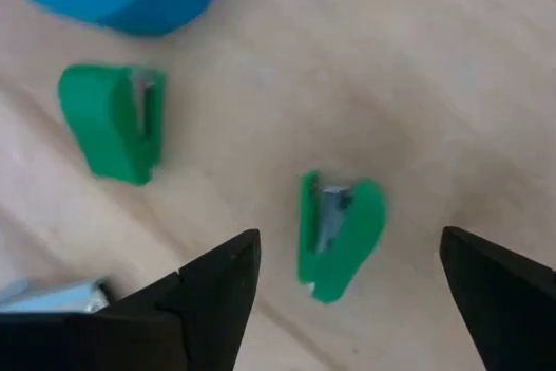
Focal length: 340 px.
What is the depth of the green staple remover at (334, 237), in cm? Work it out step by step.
True size ≈ 2.7 cm
Edges: (299, 236), (379, 239)
Size in the image = √((379 − 299)² + (239 − 236)²) = 80 px
Distance = focal length × true size / size in the image = 340 × 2.7 / 80 = 11.5 cm
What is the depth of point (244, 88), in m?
0.12
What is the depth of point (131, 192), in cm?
13.6
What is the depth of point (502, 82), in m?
0.10
